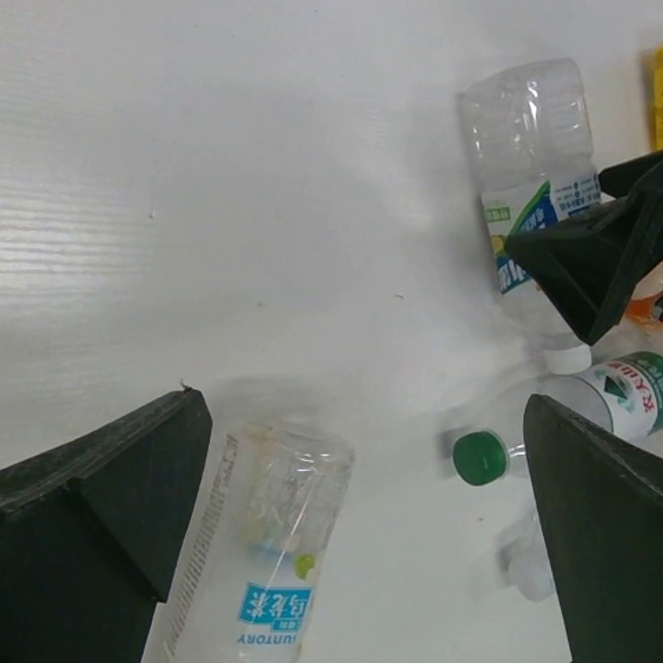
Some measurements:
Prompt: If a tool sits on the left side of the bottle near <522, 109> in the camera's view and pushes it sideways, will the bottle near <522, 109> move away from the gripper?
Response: yes

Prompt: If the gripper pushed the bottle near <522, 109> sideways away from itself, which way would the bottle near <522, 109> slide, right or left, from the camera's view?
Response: right

